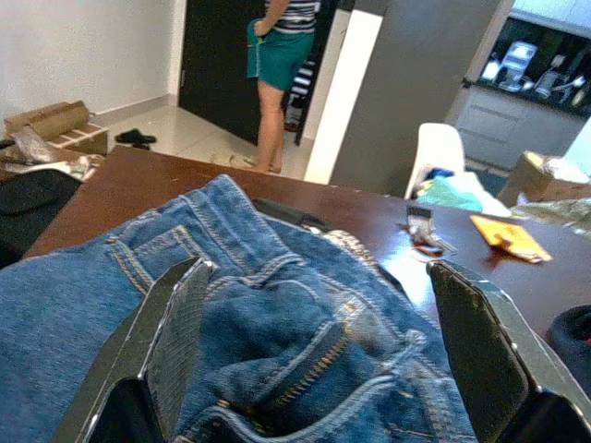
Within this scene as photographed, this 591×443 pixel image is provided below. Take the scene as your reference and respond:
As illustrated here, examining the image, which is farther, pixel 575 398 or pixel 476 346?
pixel 476 346

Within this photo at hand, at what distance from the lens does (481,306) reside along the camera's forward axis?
0.281 feet

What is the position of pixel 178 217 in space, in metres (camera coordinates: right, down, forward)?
(-0.080, -0.003, 0.255)

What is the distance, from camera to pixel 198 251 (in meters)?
0.242

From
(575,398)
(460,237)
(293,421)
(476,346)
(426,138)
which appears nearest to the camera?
(575,398)

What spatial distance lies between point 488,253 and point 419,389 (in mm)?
579

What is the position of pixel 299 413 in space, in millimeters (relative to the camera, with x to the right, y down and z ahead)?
(0, 75, 149)

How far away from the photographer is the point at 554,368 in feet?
0.232

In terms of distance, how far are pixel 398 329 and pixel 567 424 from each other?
0.153 m

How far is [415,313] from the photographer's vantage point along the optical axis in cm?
23.0

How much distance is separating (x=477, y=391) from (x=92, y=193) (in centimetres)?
53.7

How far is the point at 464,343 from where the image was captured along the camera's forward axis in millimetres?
92

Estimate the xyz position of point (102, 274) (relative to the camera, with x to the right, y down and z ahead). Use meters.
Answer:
(-0.120, 0.032, 0.232)

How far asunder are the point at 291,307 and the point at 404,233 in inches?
20.16

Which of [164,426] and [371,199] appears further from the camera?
[371,199]

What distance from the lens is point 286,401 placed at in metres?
0.151

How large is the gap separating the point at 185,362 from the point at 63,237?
40.9 centimetres

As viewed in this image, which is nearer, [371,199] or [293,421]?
[293,421]

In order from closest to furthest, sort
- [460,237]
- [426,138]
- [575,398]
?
[575,398] < [460,237] < [426,138]

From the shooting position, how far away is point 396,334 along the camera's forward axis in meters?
0.198

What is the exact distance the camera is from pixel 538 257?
0.690 meters

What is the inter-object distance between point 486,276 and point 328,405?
534mm

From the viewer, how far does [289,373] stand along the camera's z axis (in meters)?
0.153
